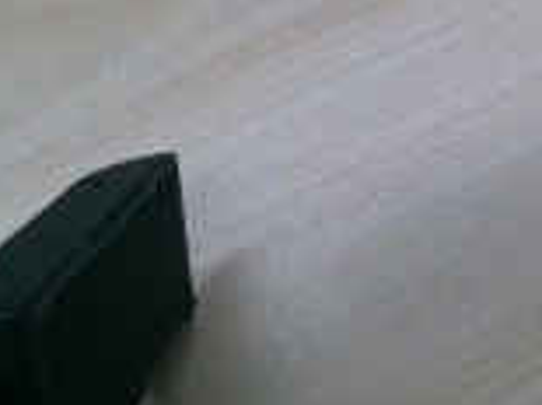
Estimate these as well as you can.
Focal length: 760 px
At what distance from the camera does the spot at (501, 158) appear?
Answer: 11.2 cm or so.
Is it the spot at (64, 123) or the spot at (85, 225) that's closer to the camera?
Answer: It looks like the spot at (85, 225) is nearer.
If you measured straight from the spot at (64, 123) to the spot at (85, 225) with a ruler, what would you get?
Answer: Close to 5.3 cm.
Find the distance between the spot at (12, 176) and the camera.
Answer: The camera is 12.5 cm from the spot at (12, 176).
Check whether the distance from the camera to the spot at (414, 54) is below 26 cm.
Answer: Yes
